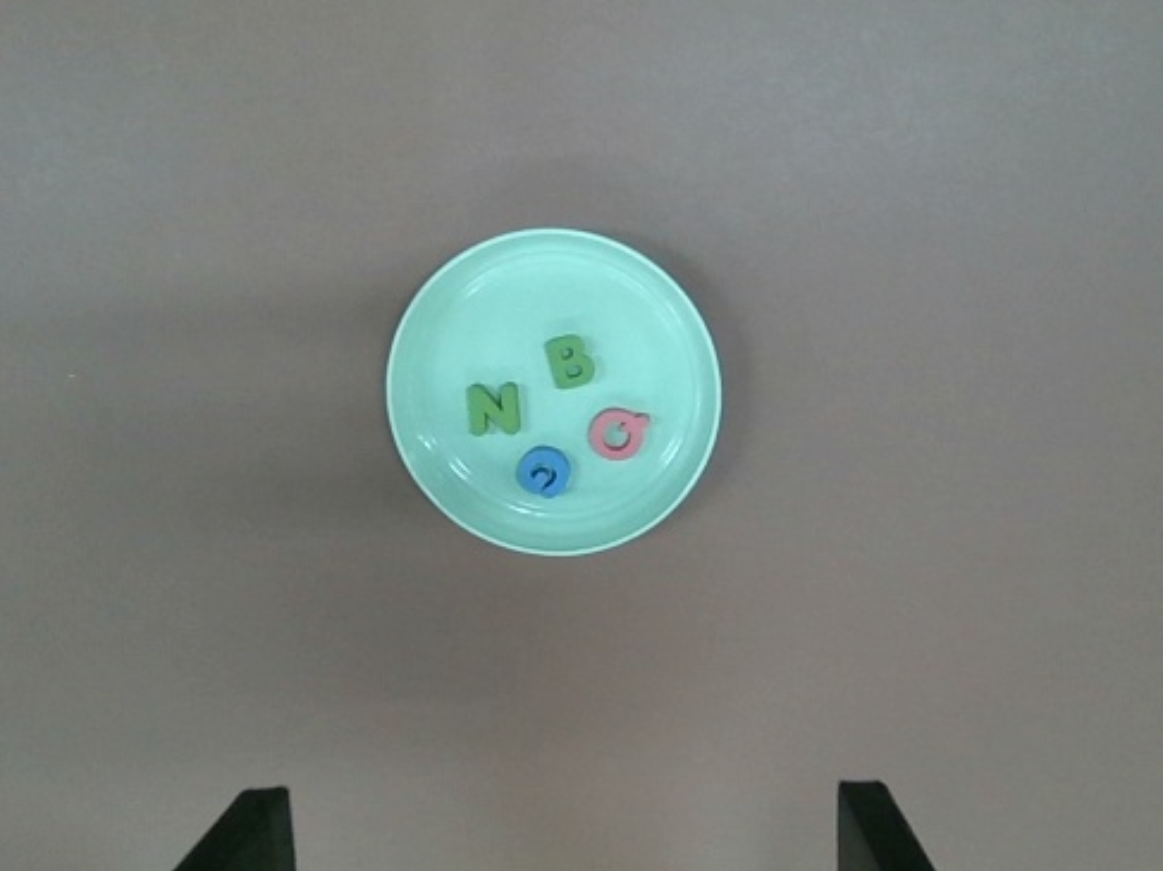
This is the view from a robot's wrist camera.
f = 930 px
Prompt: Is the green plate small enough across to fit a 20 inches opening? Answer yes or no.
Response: Yes

